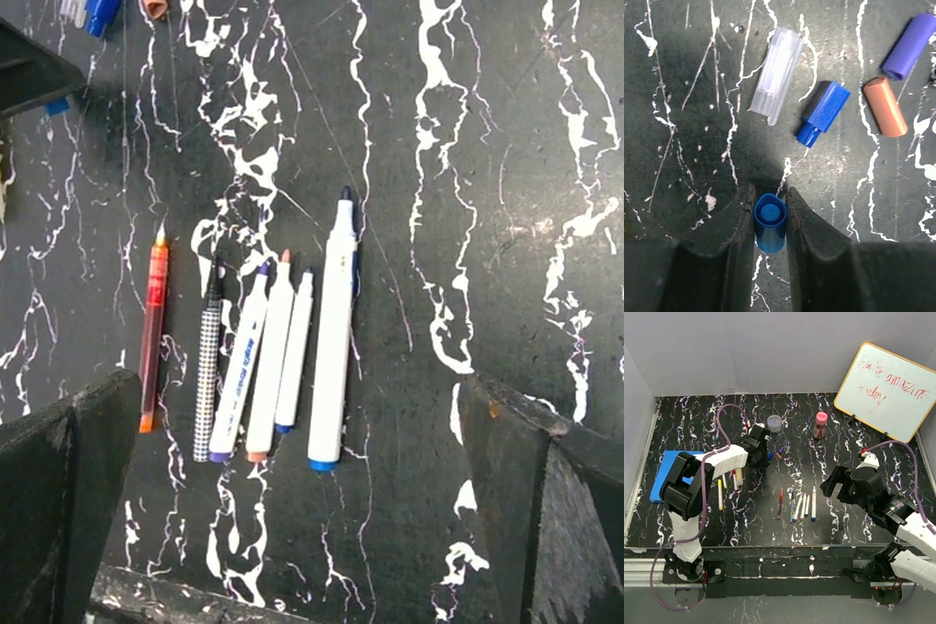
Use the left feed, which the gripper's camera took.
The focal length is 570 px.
How much left-right adjustment before the fingers are lined up with the white marker located at column 240, row 371? Roughly is fine. Spell it out. Answer: four centimetres left
How far ahead of the fingertips, along the gripper's axis, is the white marker located at column 240, row 371? Roughly is fine. Spell it out. Answer: nine centimetres
